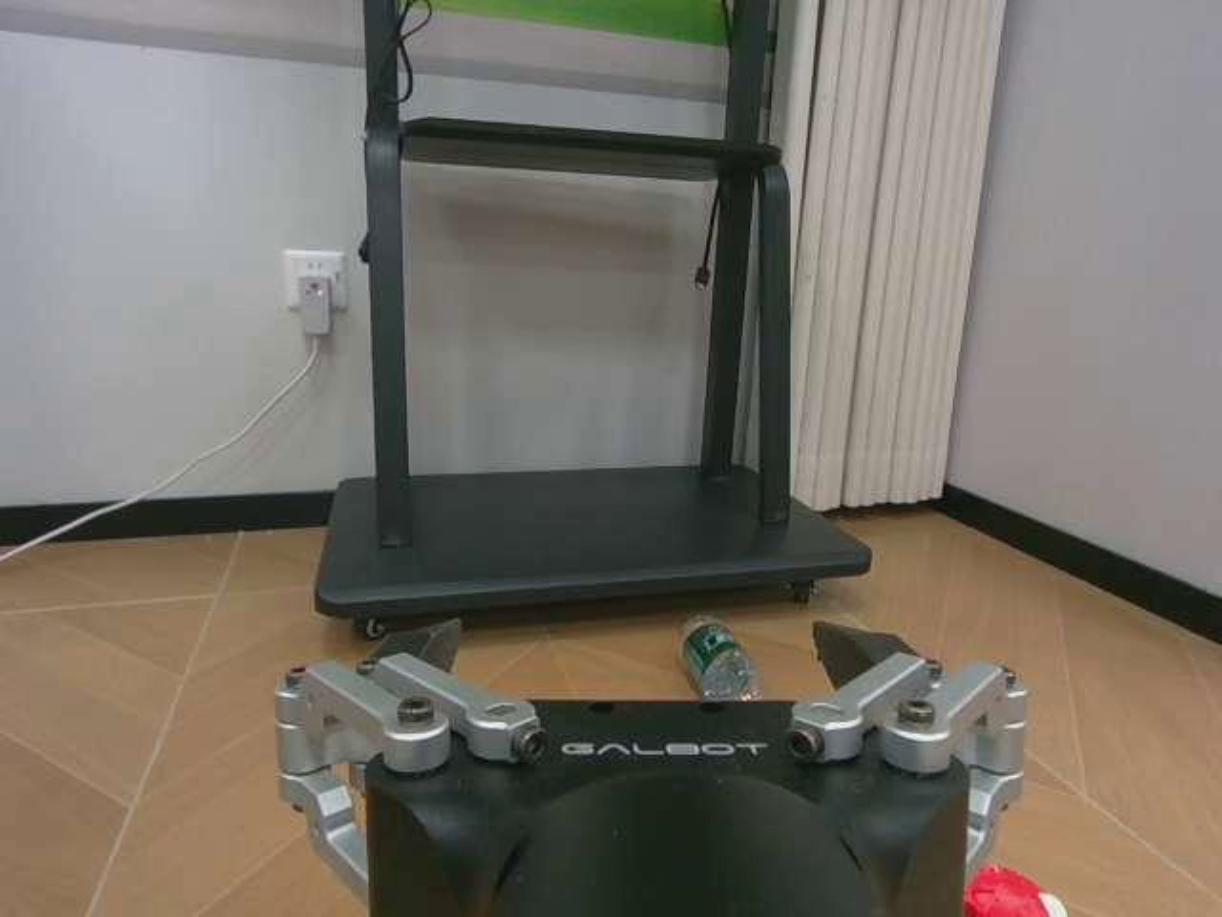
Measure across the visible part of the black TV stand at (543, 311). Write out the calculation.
Actual size ≈ 55.2 cm
Edge pixels: (509, 124), (596, 596)
Size in the image = √((596 − 509)² + (596 − 124)²) = 480 px
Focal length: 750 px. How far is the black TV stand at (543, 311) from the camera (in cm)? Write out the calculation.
Depth = focal length × actual size ÷ size in the image = 750 × 55.2 ÷ 480 = 86.2 cm
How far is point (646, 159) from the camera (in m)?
0.972
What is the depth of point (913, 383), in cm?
129.5
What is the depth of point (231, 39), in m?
1.001
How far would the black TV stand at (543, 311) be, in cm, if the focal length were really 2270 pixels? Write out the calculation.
Depth = focal length × actual size ÷ size in the image = 2270 × 55.2 ÷ 480 = 261.1 cm
